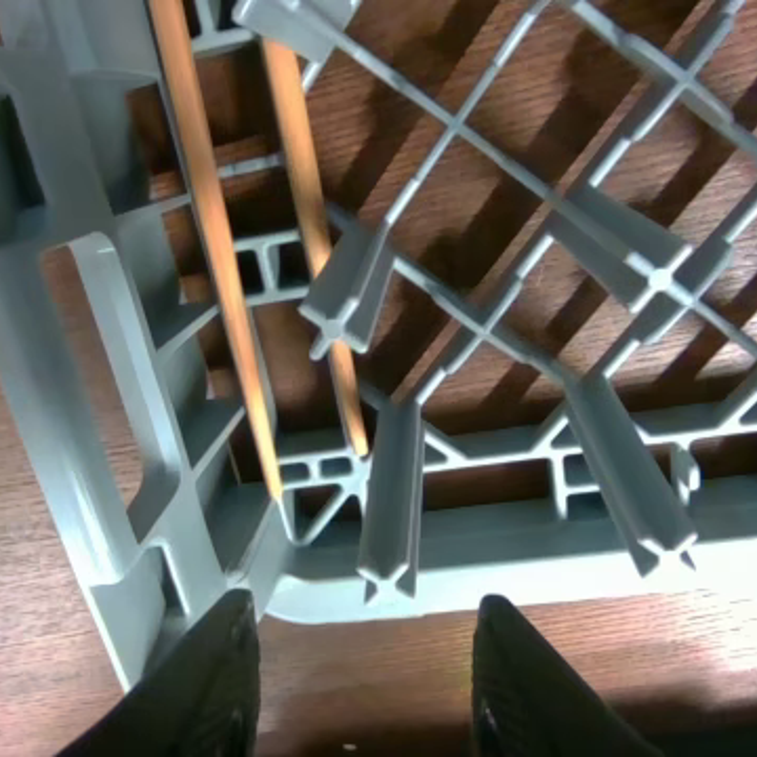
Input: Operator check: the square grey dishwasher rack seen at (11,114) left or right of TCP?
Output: Left.
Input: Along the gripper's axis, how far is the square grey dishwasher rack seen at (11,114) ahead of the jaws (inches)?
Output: 2.3 inches.
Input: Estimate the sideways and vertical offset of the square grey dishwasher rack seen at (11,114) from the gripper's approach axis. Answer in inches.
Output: Left: 2.4 inches, up: 2.5 inches.
